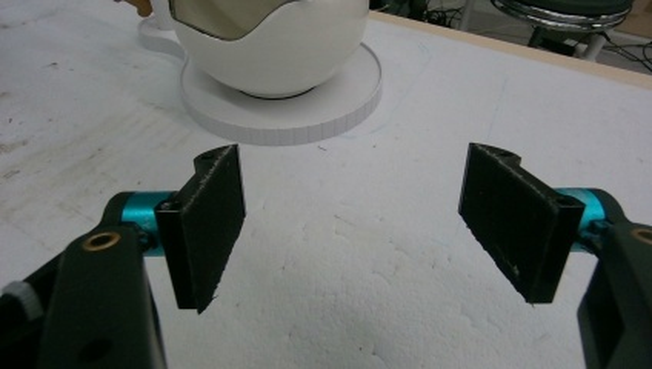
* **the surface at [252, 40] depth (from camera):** 18.7 centimeters
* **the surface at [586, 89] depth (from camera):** 29.2 centimeters
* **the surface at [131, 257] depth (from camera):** 6.5 centimeters
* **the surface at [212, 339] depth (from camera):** 14.8 centimeters
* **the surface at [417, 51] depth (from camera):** 33.2 centimeters
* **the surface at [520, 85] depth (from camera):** 29.3 centimeters
